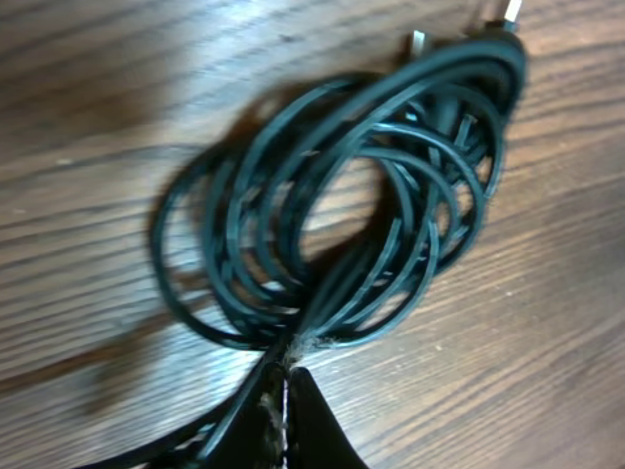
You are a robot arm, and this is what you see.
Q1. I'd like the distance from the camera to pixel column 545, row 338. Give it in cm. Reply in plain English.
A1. Pixel column 545, row 338 appears at a camera distance of 23.8 cm.

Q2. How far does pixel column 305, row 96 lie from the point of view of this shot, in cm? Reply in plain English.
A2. Relative to the camera, pixel column 305, row 96 sits at a depth of 12.8 cm.

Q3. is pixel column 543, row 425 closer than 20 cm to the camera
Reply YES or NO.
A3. NO

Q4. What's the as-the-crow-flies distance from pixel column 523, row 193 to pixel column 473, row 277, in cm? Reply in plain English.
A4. distance from pixel column 523, row 193 to pixel column 473, row 277 is roughly 4.2 cm

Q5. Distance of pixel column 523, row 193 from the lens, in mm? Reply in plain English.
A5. The z-distance from the camera to pixel column 523, row 193 is 184 mm.

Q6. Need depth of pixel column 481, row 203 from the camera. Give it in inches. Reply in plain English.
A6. In camera coordinates, pixel column 481, row 203 has a depth of 6.1 in.

